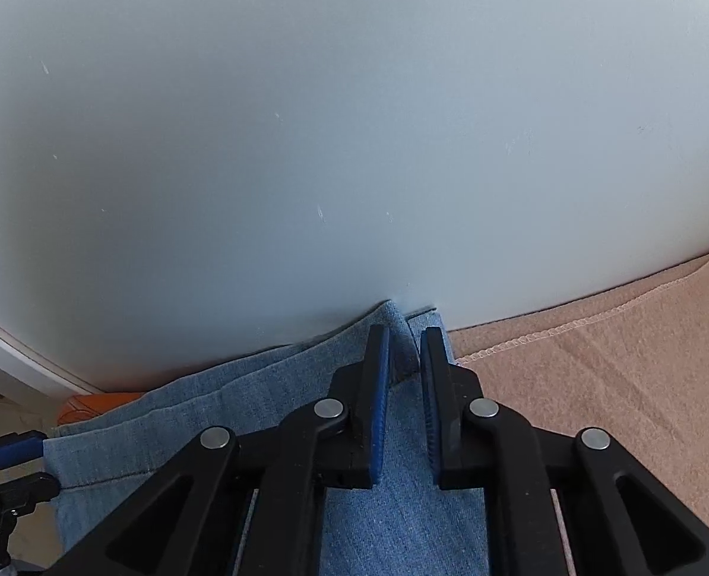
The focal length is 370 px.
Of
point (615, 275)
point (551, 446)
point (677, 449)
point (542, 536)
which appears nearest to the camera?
point (542, 536)

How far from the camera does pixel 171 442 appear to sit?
0.113 meters

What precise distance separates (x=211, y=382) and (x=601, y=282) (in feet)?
0.560

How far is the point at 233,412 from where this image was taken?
12.1 centimetres

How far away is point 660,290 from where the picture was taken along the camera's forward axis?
0.396 feet

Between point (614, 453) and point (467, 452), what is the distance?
0.098ft

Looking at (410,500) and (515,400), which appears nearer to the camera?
(410,500)

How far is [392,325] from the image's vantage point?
11.8 centimetres

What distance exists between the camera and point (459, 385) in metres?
0.079

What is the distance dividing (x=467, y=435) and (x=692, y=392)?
115 mm

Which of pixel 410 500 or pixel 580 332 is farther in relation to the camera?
pixel 580 332

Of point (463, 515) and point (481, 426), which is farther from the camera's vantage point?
point (463, 515)

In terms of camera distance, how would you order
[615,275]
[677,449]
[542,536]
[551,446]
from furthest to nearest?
1. [615,275]
2. [677,449]
3. [551,446]
4. [542,536]

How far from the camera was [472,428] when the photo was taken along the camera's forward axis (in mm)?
67

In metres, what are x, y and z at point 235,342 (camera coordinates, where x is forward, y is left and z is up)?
(0.129, 0.044, -0.021)

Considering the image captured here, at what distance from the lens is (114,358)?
0.133 metres

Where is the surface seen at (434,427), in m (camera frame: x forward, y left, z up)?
(0.070, -0.016, -0.029)

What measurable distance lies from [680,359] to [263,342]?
165 millimetres

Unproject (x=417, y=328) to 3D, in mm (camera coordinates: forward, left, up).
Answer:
(123, -21, -14)

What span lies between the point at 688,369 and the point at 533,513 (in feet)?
0.401

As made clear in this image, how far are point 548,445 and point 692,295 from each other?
0.130 m

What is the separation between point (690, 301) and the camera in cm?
11.3

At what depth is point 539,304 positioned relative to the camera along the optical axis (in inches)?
5.62
